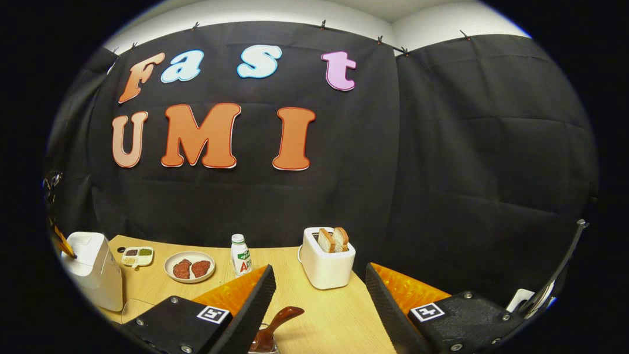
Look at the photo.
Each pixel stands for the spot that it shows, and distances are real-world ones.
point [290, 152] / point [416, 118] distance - 70.3 centimetres.
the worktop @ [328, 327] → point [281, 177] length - 67.9 centimetres.
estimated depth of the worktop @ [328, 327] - 32.2 centimetres.
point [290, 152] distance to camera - 82.5 centimetres.
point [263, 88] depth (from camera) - 74.2 centimetres.
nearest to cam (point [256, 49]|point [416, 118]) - Point [256, 49].
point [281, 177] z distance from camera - 82.7 centimetres.
